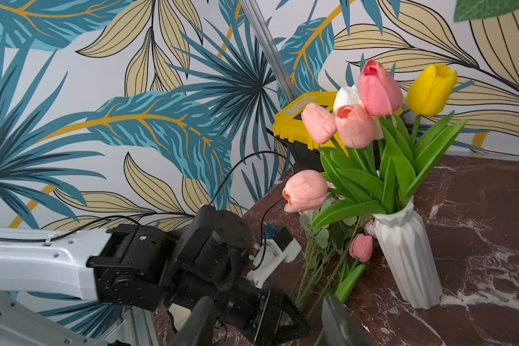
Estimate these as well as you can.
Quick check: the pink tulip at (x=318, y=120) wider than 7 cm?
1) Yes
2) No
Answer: 2)
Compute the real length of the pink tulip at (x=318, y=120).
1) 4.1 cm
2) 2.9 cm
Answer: 1)
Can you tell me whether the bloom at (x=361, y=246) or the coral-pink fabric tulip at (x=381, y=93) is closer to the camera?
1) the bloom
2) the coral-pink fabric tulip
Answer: 2)
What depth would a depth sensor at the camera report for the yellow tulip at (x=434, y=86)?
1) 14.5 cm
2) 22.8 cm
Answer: 2)
